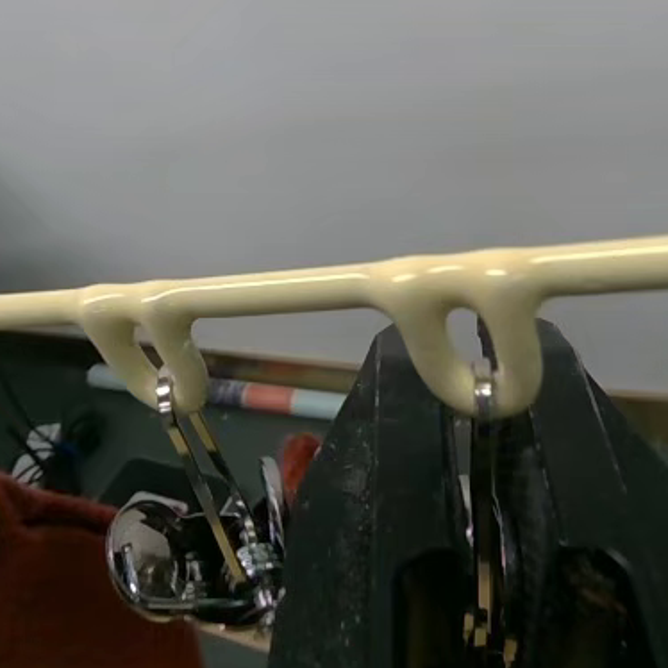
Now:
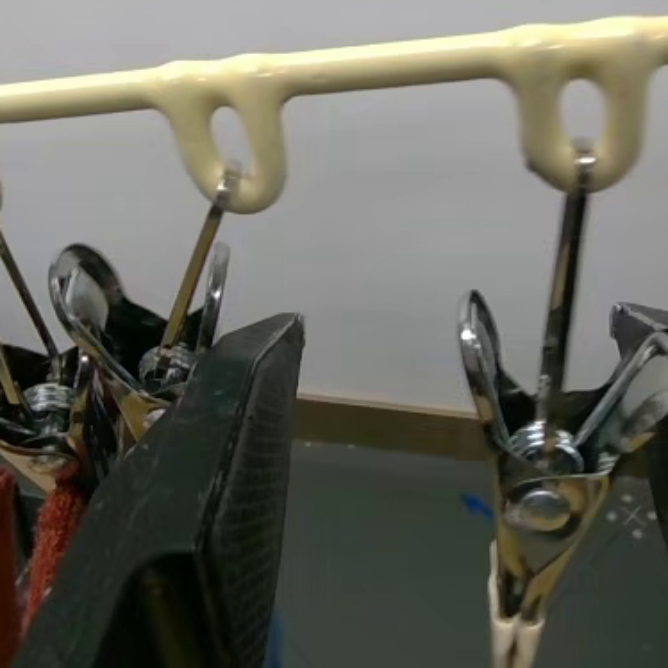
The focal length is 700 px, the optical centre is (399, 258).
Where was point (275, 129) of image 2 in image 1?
moved
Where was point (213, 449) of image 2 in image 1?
on the gripper
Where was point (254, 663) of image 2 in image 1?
on the gripper
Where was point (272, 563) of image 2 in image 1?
on the gripper
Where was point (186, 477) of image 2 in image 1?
on the gripper
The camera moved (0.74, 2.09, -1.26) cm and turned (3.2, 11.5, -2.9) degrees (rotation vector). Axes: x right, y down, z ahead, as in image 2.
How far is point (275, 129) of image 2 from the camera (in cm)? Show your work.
Same point in image 1: it moved, so can't triangulate
Depth by eye: about 10.5 cm
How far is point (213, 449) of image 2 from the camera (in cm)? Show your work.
Same point in image 1: it moves with the camera, so can't triangulate
Depth by eye: about 6.7 cm
